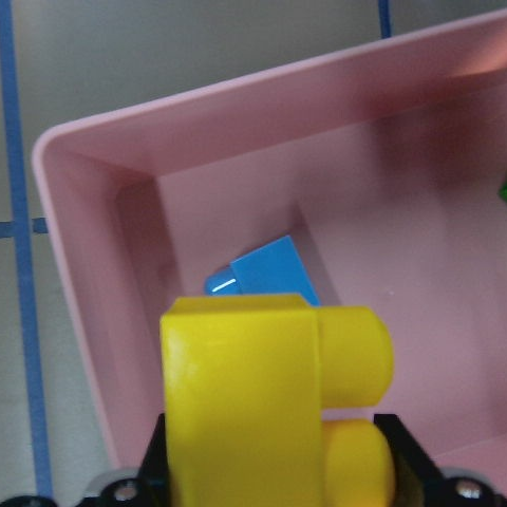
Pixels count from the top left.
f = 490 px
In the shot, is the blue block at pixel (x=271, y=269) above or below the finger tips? above
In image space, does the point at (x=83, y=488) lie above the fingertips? no
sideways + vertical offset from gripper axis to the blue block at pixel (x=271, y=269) right 0.1 cm and up 3.6 cm
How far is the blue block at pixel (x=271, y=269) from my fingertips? 12.7 cm
